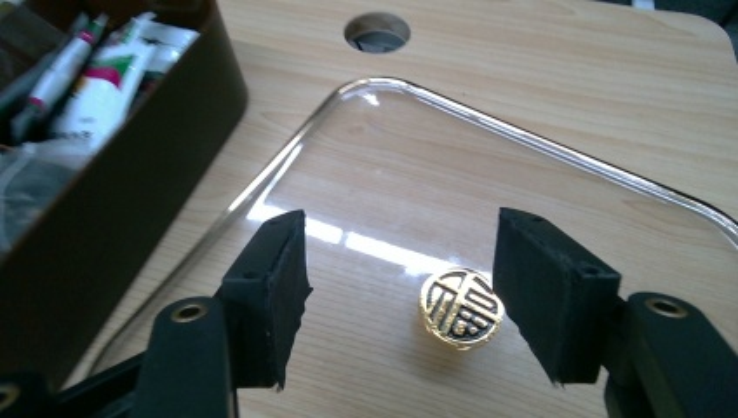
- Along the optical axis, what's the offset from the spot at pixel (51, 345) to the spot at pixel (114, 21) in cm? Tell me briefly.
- by 10.1 cm
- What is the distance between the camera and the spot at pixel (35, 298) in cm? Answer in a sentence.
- It's 13.8 cm away.
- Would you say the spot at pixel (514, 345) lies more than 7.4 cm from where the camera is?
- Yes
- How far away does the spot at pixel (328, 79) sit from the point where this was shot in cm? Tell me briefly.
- Looks like 25.7 cm.
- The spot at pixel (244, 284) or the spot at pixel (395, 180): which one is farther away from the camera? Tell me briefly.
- The spot at pixel (395, 180), by depth.
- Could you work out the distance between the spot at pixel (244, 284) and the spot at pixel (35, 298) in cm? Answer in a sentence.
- The distance is about 12.2 cm.
